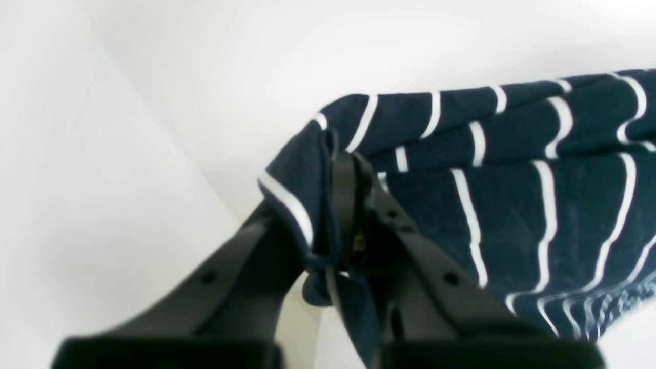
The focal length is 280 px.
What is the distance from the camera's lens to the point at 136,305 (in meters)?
0.476

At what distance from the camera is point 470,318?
0.054 metres

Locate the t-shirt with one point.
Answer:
[512,169]

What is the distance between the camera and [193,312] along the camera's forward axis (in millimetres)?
55
